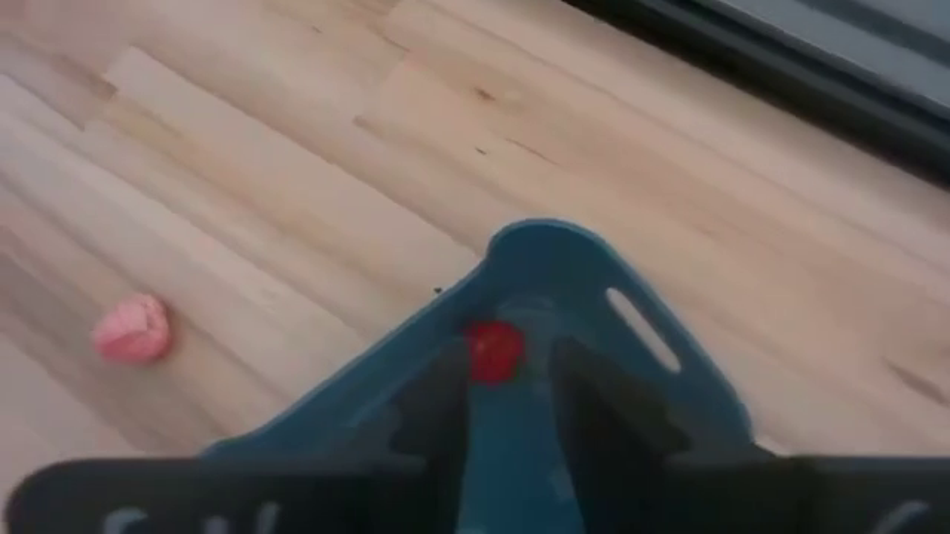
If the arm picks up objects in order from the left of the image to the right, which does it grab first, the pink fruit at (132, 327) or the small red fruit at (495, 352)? The pink fruit
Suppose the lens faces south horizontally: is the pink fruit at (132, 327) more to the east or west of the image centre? East
